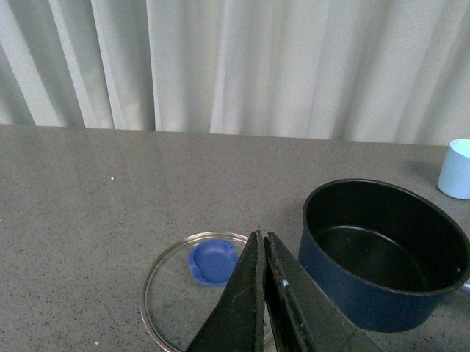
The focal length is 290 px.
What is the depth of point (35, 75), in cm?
62.4
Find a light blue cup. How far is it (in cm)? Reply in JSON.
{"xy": [454, 177], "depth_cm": 48.1}
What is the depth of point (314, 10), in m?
0.520
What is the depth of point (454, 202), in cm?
48.9
